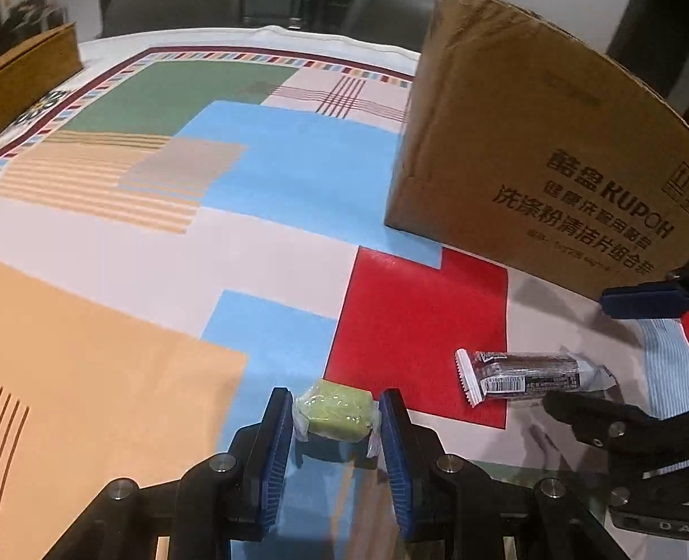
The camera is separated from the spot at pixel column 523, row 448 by 6 inches.
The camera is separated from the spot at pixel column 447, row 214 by 8 inches.
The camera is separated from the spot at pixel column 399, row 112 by 13 inches.
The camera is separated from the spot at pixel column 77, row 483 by 4 inches.
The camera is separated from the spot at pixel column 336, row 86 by 14 inches.
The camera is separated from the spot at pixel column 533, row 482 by 5 inches.
